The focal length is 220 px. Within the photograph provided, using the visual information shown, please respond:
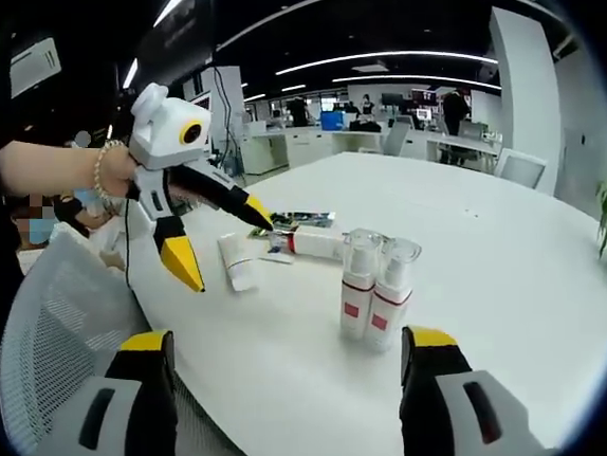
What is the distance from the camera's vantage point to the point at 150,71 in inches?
23.26

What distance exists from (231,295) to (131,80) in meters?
4.53

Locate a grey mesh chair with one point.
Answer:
(59, 328)

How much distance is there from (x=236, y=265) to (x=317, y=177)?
0.55 m

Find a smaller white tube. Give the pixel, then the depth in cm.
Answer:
[236, 262], 31.9 cm

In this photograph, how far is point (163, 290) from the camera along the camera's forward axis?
31.2 centimetres

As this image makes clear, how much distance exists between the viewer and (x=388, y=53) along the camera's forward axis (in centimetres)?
358.7

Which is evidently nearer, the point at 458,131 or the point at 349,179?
the point at 349,179

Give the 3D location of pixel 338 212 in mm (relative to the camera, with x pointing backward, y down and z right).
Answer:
(-515, -37, 82)

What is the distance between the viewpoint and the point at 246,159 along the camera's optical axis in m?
3.77

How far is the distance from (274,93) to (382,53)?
122.98 inches

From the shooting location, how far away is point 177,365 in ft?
0.63

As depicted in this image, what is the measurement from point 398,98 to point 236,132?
13.242 ft

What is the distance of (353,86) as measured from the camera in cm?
527.4

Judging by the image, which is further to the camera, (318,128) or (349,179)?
(318,128)

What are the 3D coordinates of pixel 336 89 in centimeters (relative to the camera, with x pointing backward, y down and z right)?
(-535.7, -387.0, 99.3)

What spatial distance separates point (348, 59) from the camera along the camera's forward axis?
4.28 metres

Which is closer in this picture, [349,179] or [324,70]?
[349,179]

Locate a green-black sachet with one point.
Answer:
[301,220]

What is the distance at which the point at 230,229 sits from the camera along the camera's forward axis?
0.49m
